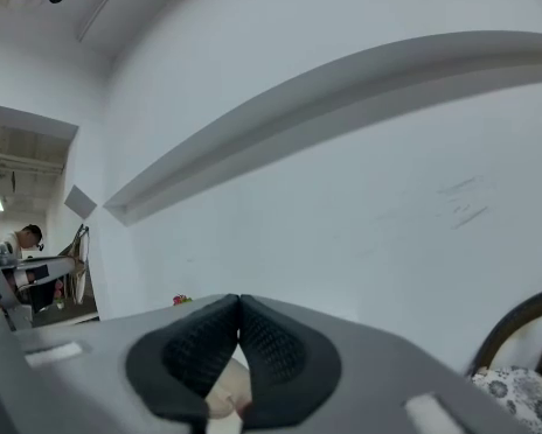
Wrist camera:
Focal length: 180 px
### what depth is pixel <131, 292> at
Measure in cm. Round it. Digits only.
89

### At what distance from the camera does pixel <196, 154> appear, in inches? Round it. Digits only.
28

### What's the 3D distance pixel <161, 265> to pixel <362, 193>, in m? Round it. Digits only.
1.00

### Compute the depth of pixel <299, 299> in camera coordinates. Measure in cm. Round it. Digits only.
60

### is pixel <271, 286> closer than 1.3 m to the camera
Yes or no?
yes

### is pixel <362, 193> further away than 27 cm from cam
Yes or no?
yes

